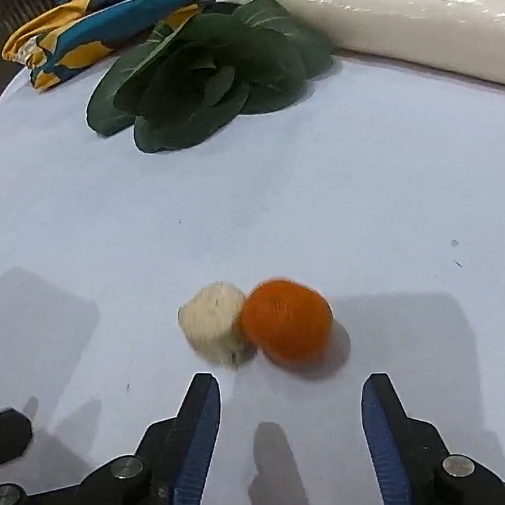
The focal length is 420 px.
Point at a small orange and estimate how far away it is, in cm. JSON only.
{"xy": [286, 317], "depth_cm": 14.2}
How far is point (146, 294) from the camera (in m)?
0.195
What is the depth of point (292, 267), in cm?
18.8
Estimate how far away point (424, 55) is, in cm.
24.2
